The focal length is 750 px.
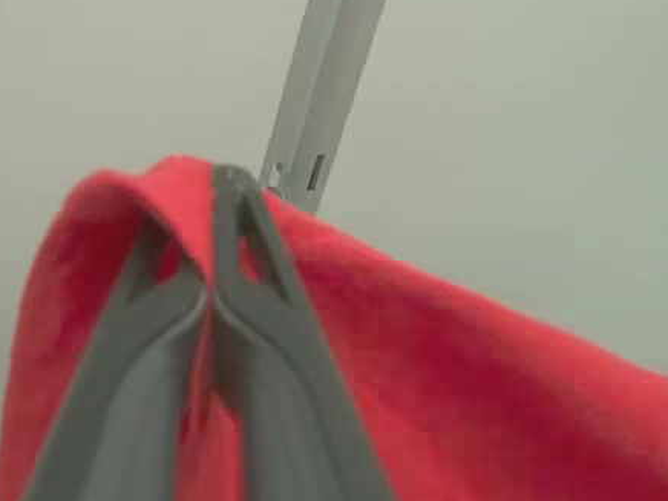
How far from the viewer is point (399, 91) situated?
2.088 feet

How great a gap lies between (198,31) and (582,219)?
21.26 inches

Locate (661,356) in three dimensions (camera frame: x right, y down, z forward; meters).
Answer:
(0.451, 0.143, 1.178)

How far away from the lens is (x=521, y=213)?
0.822 metres

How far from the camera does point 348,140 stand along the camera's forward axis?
2.101 feet

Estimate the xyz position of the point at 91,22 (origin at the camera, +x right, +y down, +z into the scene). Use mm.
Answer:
(-153, -146, 449)

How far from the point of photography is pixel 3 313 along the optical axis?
53.9 centimetres

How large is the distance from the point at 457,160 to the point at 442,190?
3.3cm

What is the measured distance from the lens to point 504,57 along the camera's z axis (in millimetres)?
676

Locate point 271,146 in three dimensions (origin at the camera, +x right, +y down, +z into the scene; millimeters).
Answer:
(-48, -82, 588)

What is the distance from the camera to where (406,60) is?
0.620m

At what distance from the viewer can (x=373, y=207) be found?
2.310ft

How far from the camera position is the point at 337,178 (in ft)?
2.162

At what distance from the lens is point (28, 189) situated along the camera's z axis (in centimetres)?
49.2
